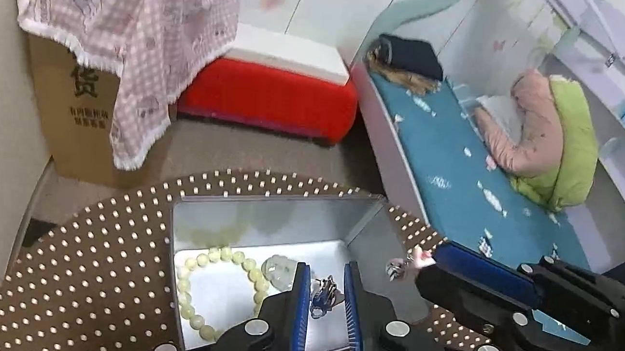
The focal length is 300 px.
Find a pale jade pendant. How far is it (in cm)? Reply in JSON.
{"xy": [277, 272], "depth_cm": 21.1}
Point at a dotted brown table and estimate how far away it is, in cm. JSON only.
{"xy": [87, 308], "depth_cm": 14.0}
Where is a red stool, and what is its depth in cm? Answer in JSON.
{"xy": [270, 100], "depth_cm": 118.5}
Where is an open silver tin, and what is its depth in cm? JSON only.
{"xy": [256, 221], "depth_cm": 18.8}
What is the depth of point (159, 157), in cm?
101.2
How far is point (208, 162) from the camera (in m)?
1.145
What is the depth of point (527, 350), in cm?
7.9
